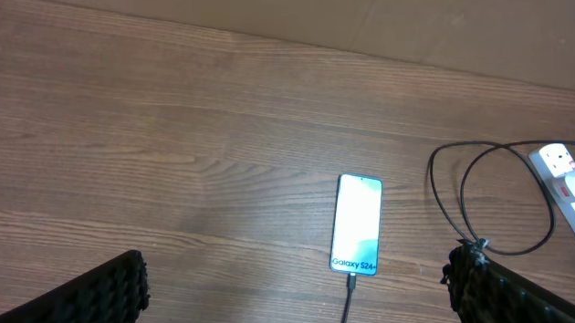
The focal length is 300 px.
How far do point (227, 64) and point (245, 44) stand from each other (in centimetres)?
5.6

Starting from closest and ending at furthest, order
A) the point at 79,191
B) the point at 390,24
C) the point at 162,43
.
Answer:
the point at 79,191, the point at 390,24, the point at 162,43

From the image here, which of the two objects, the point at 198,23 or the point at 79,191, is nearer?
the point at 79,191

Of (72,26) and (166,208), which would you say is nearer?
(166,208)

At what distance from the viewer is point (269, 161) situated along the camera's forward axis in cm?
50.6

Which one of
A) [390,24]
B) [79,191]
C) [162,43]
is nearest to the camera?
[79,191]

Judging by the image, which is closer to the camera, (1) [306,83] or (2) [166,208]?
(2) [166,208]

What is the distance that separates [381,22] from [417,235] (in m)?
0.370

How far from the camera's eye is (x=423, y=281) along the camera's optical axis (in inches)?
18.86

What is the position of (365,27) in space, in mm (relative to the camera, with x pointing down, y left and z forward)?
(-238, -139, 525)

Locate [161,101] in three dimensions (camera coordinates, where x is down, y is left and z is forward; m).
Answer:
(-0.104, 0.219, 0.514)

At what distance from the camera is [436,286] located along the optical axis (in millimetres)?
479

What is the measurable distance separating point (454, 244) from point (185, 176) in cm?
46.7

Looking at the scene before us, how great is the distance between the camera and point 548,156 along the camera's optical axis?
1.748 ft

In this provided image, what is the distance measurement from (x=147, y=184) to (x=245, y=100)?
21.7cm

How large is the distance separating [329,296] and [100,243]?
355 millimetres

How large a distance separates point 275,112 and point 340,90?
0.438ft

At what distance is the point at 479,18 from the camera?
0.477 m

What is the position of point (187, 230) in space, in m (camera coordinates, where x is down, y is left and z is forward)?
(0.107, 0.155, 0.461)

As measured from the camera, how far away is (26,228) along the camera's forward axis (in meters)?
0.436

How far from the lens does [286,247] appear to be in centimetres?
47.0

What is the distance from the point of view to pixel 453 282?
9.3cm

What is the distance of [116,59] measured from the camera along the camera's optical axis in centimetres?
52.6
